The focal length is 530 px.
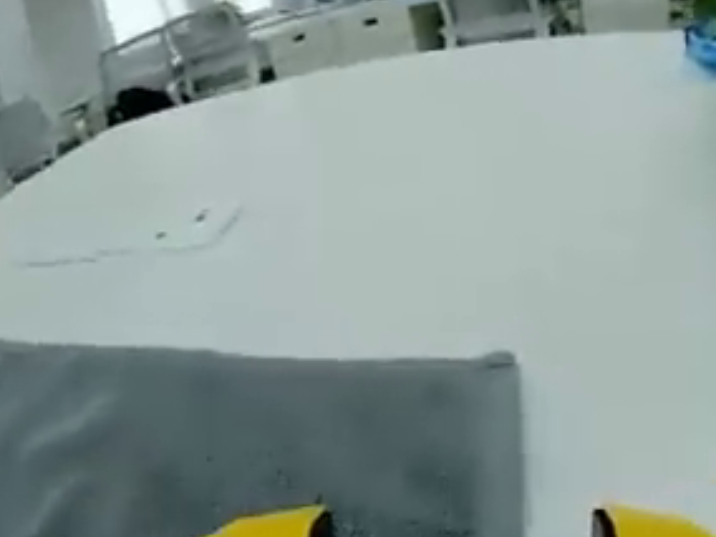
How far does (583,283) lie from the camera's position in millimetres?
215

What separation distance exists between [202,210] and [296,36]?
248.0 cm

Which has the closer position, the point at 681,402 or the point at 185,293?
the point at 681,402

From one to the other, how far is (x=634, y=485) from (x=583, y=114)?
0.349m

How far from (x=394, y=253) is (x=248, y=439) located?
0.425 feet

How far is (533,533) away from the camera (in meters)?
0.129

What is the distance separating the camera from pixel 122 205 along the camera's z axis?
1.669ft

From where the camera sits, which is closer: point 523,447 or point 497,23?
point 523,447

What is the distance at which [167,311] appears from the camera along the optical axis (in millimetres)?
291

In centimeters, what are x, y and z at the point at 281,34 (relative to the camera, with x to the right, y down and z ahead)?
(-43.8, -122.8, 262.9)

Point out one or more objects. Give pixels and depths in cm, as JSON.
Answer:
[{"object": "white worktop", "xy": [442, 230], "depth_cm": 28.8}, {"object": "grey towel", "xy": [66, 470], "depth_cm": 19.6}]

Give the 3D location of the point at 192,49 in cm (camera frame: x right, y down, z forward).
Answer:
(-94.9, -119.9, 270.5)

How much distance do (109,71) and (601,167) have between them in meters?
3.104

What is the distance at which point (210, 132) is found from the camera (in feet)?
2.228

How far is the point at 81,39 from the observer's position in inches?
154.71

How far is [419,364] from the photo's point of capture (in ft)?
0.661

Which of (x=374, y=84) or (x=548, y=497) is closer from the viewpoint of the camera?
(x=548, y=497)

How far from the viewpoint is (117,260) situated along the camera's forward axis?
0.378 m
